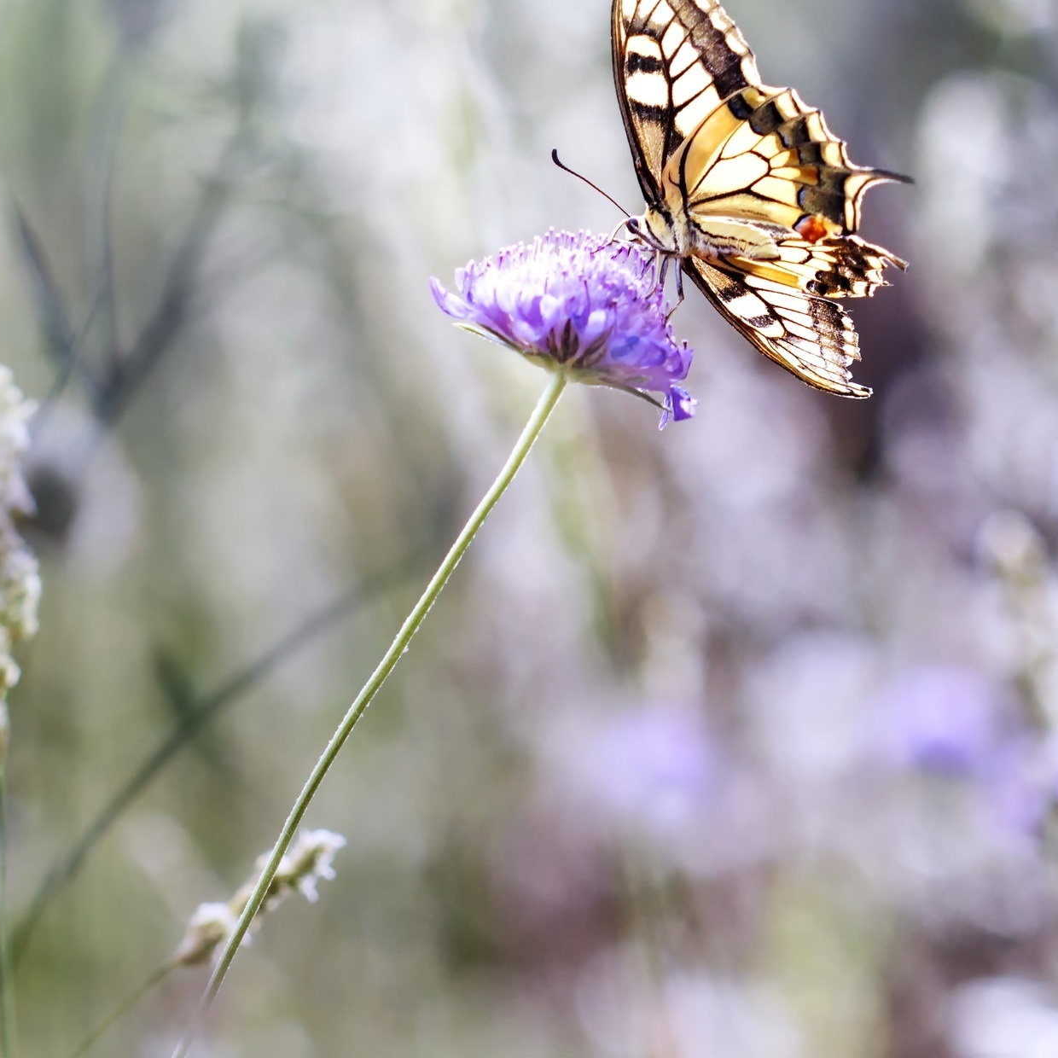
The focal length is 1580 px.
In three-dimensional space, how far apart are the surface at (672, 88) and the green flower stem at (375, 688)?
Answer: Around 22.6 cm, point to point.
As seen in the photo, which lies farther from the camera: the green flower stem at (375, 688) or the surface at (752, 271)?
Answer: The surface at (752, 271), it's more distant.
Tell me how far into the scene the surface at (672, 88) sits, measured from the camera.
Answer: 39.1 cm, roughly.
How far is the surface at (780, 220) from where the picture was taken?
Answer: It's about 38.7 cm away.
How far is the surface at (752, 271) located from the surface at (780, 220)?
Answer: About 2.0 cm.
